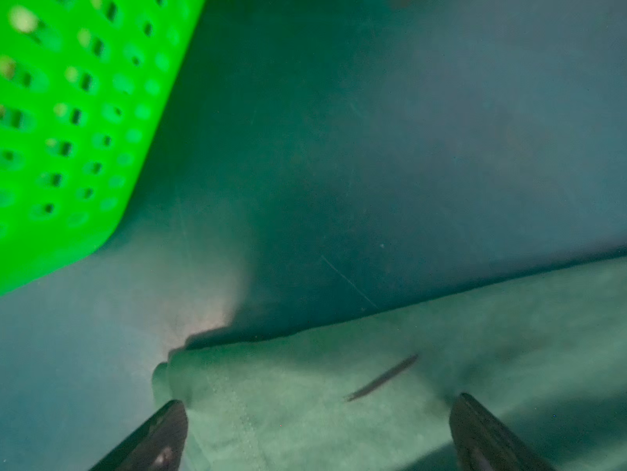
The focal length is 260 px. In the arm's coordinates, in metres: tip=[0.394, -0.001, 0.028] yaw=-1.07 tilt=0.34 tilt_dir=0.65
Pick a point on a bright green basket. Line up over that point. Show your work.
Bright green basket: pixel (59, 71)
Where the gripper would land: (313, 372)
Gap right in the picture ≈ -0.059 m
Gap up in the picture ≈ 0.094 m
Picture right, in the arm's axes = (cos(yaw), sin(yaw)) = (cos(-1.07), sin(-1.07)) = (0.480, -0.877)
Picture up, in the arm's axes = (-sin(yaw), cos(yaw)) = (0.877, 0.480)
Move = gap right · picture right + gap up · picture up = -0.059 · (0.480, -0.877) + 0.094 · (0.877, 0.480) = (0.054, 0.097) m
Goal = tip + move = (0.394, -0.001) + (0.054, 0.097) = (0.448, 0.096) m
Length of the move = √(0.054² + 0.097²) = 0.111 m
Already lined up (within 0.02 m)? 0.111 ≥ 0.02, so no
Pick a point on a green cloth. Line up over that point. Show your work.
Green cloth: pixel (566, 336)
Where the gripper would land: (313, 372)
Gap right in the picture ≈ 0.099 m
Gap up in the picture ≈ 0.016 m
Picture right, in the arm's axes = (cos(yaw), sin(yaw)) = (cos(-1.07), sin(-1.07)) = (0.480, -0.877)
Picture up, in the arm's axes = (-sin(yaw), cos(yaw)) = (0.877, 0.480)
Move = gap right · picture right + gap up · picture up = 0.099 · (0.480, -0.877) + 0.016 · (0.877, 0.480) = (0.062, -0.079) m
Goal = tip + move = (0.394, -0.001) + (0.062, -0.079) = (0.456, -0.080) m
Length of the move = √(0.062² + (-0.079)²) = 0.100 m
Already lined up (within 0.02 m)? 0.100 ≥ 0.02, so no
